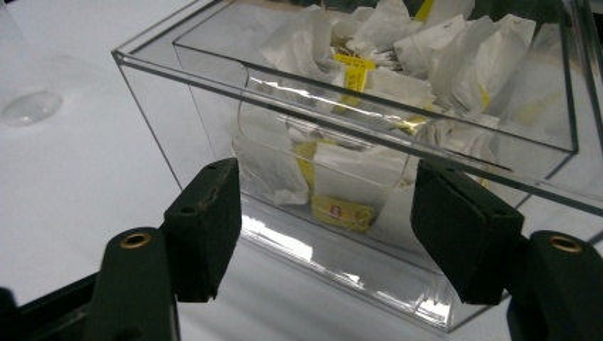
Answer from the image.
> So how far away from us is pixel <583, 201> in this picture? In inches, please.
2.7 inches
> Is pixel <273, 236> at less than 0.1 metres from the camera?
no
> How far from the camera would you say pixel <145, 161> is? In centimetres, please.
22.8 centimetres
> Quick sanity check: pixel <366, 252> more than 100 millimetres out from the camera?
yes
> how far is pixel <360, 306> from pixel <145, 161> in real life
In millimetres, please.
178 millimetres
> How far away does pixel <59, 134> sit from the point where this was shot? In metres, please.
0.248 metres
